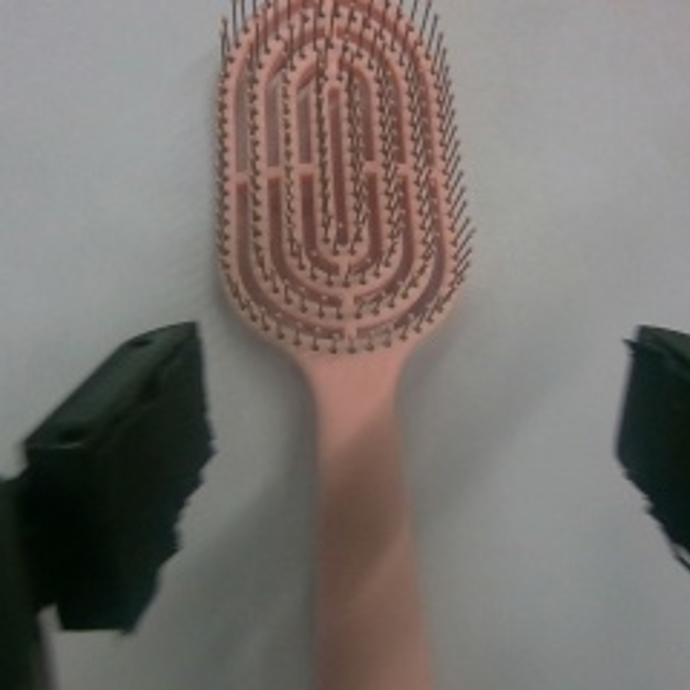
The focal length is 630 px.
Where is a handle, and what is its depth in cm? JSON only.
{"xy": [372, 654], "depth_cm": 14.6}
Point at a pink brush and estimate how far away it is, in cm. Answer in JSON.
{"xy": [346, 228], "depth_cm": 18.4}
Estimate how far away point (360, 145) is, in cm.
19.1
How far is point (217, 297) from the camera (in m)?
0.188
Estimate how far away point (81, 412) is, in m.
0.076
